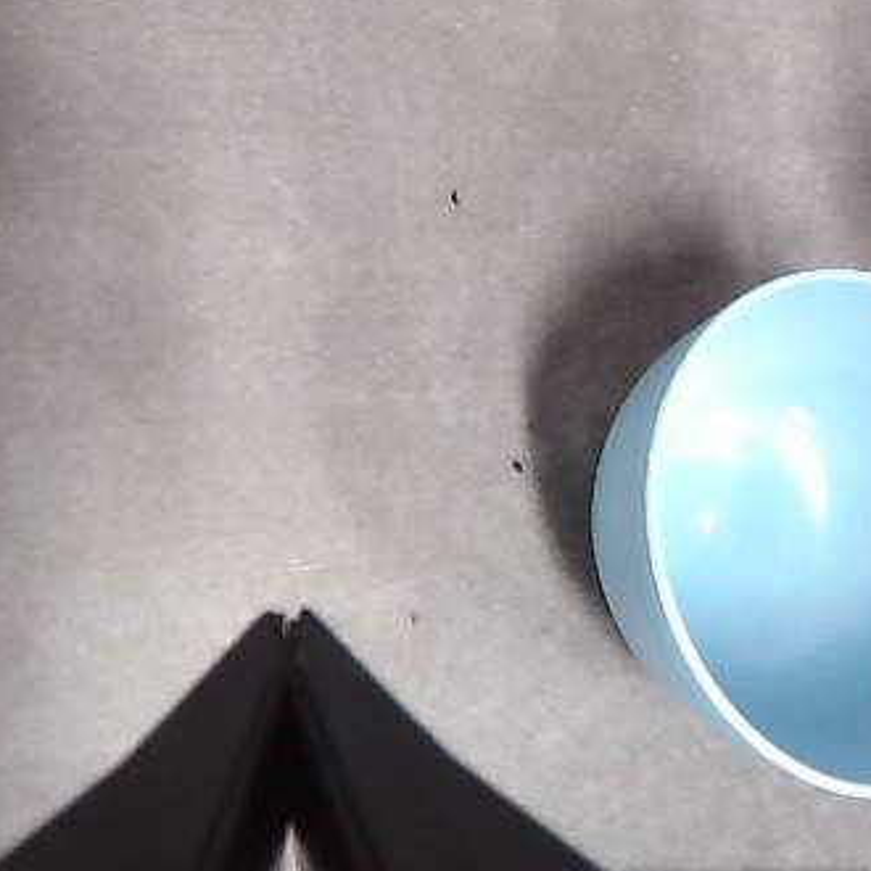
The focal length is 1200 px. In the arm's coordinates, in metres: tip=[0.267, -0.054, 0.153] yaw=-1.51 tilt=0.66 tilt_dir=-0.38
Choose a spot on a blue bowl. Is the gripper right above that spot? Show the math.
Blue bowl: pixel (832, 513)
Going straight down, the gripper lands at: (83, 671)
Offset right in the picture ~ 0.202 m
Offset up in the picture ~ 0.042 m
Picture right, in the arm's axes = (cos(yaw), sin(yaw)) = (cos(-1.51), sin(-1.51)) = (0.061, -0.998)
Picture up, in the arm's axes = (-sin(yaw), cos(yaw)) = (0.998, 0.061)
Move = offset right * picture right + offset up * picture up = 0.202 * (0.061, -0.998) + 0.042 * (0.998, 0.061) = (0.054, -0.199) m
New position = tip + move = (0.267, -0.054) + (0.054, -0.199) = (0.321, -0.253) m
Length of the move = sqrt(0.054**2 + (-0.199)**2) = 0.206 m
Lined up (within 0.02 m)? 0.206 >= 0.02, so no
